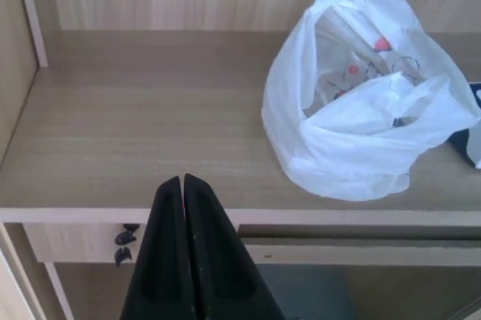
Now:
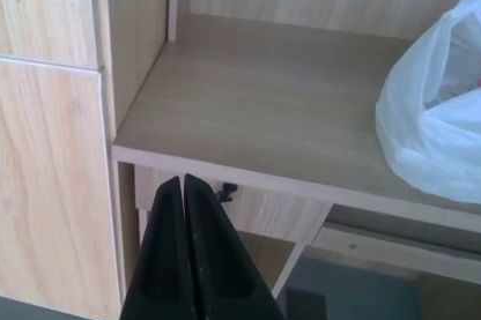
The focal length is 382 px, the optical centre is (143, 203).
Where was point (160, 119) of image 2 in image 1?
[40, 163]
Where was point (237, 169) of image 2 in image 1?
[134, 208]
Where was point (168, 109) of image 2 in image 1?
[48, 149]
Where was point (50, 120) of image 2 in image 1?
out of view
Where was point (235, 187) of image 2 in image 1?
[136, 226]
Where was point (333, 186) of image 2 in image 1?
[234, 207]
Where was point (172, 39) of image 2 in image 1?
[45, 65]
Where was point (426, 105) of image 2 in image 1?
[305, 112]
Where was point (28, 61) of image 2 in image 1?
out of view
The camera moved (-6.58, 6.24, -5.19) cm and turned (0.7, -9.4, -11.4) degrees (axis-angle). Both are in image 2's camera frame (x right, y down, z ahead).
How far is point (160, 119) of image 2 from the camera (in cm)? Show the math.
Match in image 1: (40, 163)
Lens distortion: small
Without the rotation = (40, 163) rotated by (-0.7, 9.4, 11.4) degrees = (114, 156)
Parallax in x = 114 − 160 = -46 px
Pixels from centre = 114 − 143 = -29 px
Depth = (focal length × move right − pixels from centre × move ahead) / parallax = (382 × (-6.58) − (-29) × (-5.19)) / (-46) = (-2513.56 − 150.51) / (-46) = -2664.07 / (-46) = 57.9 cm
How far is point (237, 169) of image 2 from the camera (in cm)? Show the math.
Match in image 1: (134, 208)
Lens distortion: small
Without the rotation = (134, 208) rotated by (-0.7, 9.4, 11.4) degrees = (195, 217)
Parallax in y = 217 − 169 = 48 px
Pixels from centre = 217 − 203 = 14 px
Depth = (focal length × move down − pixels from centre × move ahead) / parallax = (382 × 6.24 − 14 × (-5.19)) / 48 = (2383.68 − (-72.66)) / 48 = 2456.34 / 48 = 51.2 cm
